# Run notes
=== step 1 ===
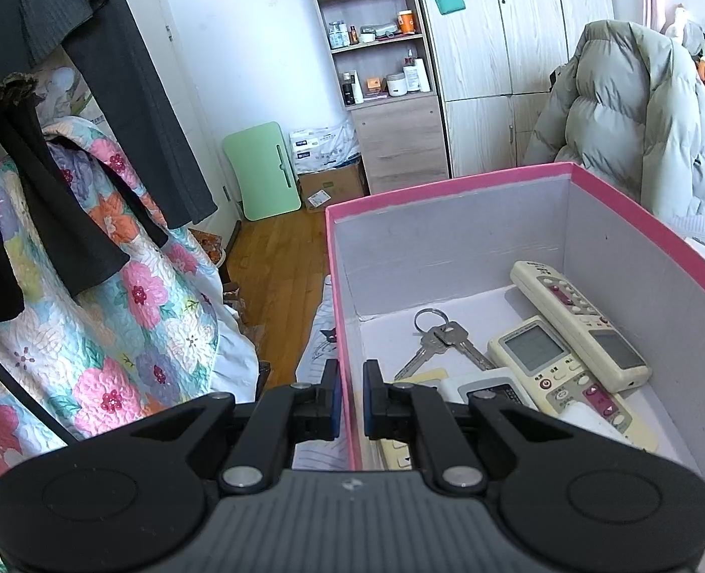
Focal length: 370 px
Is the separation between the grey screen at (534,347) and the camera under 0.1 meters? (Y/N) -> N
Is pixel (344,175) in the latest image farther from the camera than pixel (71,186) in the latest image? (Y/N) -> Y
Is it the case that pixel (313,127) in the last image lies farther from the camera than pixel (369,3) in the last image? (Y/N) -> Y
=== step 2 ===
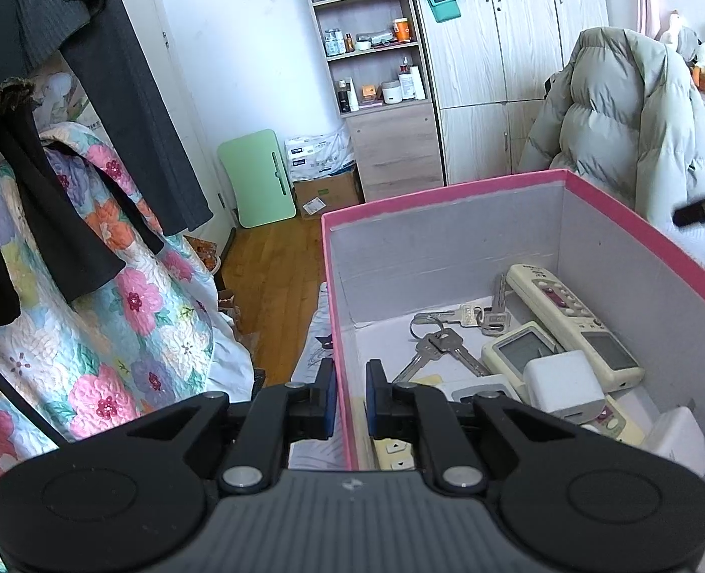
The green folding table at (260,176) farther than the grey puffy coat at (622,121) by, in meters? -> 1.5 meters
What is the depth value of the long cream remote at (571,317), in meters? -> 0.2 meters
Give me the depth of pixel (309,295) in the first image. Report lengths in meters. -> 1.6 meters
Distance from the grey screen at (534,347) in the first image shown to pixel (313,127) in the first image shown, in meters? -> 2.1 meters
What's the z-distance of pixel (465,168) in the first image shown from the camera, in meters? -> 1.9 meters
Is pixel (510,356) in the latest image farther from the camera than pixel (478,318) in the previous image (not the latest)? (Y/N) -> N
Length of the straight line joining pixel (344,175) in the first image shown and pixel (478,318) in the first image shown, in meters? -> 1.9 meters
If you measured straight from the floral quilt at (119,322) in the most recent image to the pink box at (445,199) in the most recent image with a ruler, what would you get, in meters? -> 0.8 meters
